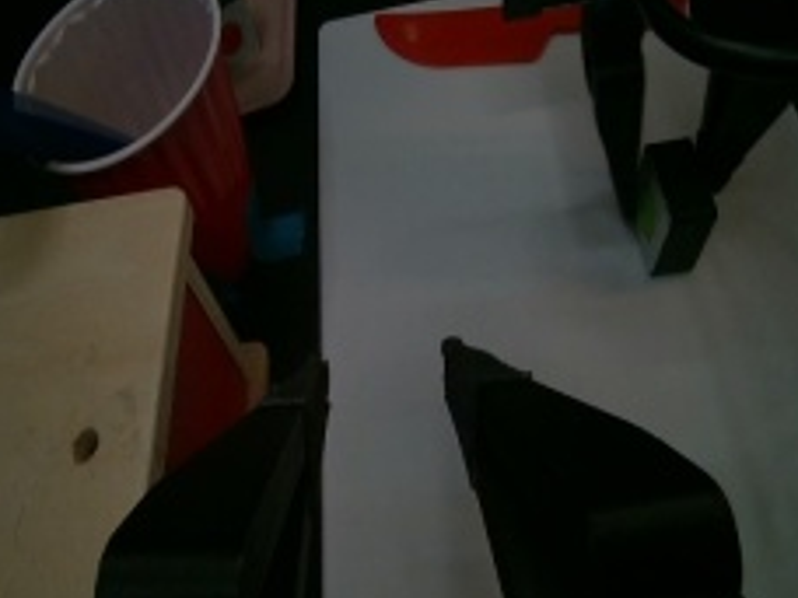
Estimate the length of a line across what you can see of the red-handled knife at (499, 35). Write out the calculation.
True size ≈ 12.0 cm
Opposite edges: (383, 40), (569, 33)
Size in pixels = √((569 − 383)² + (40 − 33)²) = 186 px
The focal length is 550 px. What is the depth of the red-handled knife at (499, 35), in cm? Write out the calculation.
Distance = focal length × true size / size in pixels = 550 × 12.0 / 186 = 35.5 cm
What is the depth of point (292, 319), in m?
0.298
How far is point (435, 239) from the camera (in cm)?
30.5
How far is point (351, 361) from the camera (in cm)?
28.4
